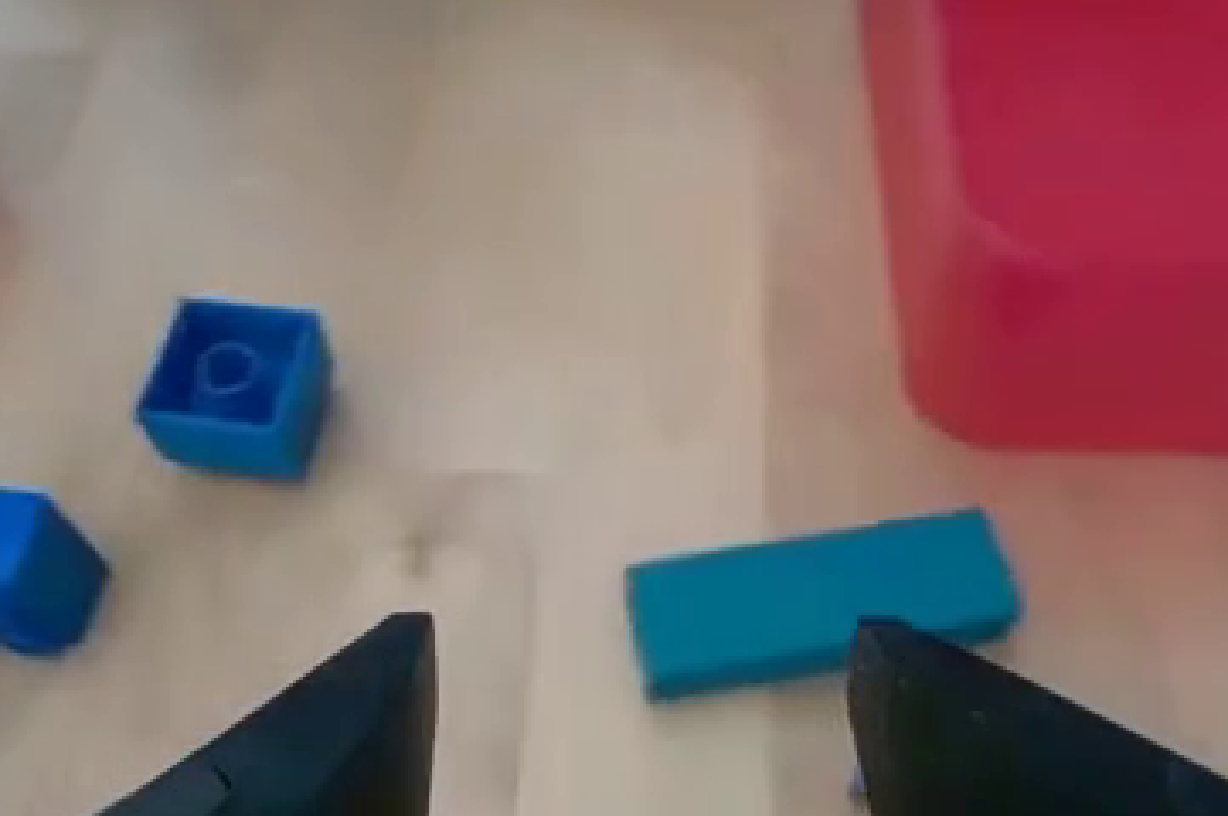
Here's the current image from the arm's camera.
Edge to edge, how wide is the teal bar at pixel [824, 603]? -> 26 millimeters
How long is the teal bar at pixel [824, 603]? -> 73 millimeters
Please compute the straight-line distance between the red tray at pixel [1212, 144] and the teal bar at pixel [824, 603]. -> 176 millimeters
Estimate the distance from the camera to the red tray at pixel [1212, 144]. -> 279 millimeters
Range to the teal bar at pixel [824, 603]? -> 208 millimeters
